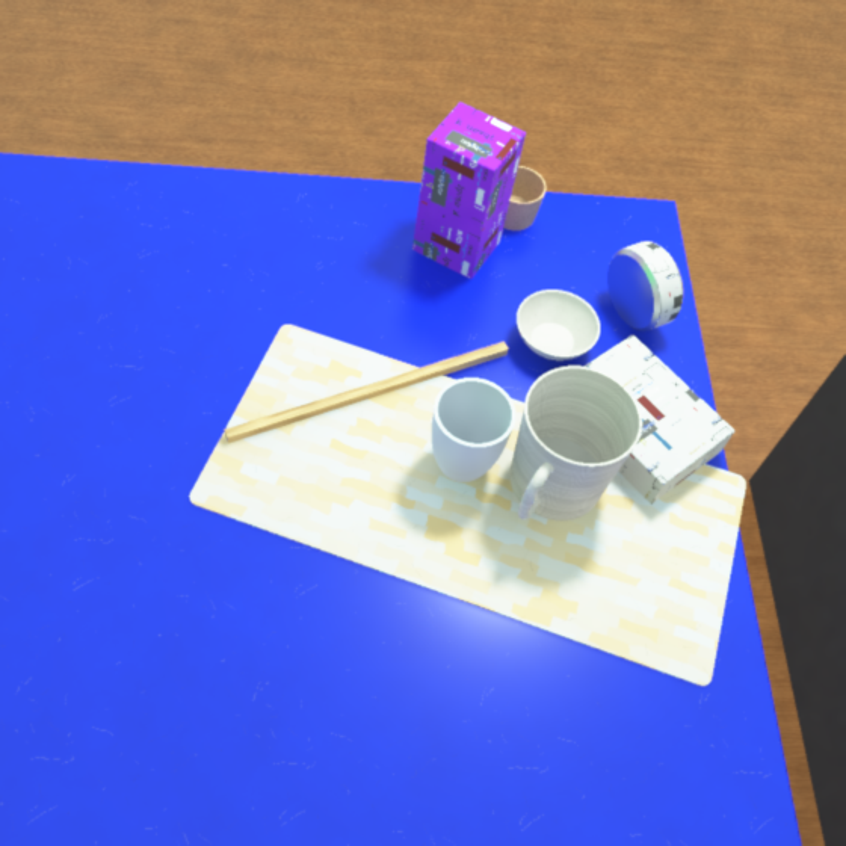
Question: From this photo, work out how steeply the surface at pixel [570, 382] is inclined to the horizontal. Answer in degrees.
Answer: 87

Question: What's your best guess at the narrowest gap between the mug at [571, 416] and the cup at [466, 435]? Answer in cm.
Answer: 0.5

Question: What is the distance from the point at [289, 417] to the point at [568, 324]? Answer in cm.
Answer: 30.2

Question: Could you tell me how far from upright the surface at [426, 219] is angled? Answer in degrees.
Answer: 0

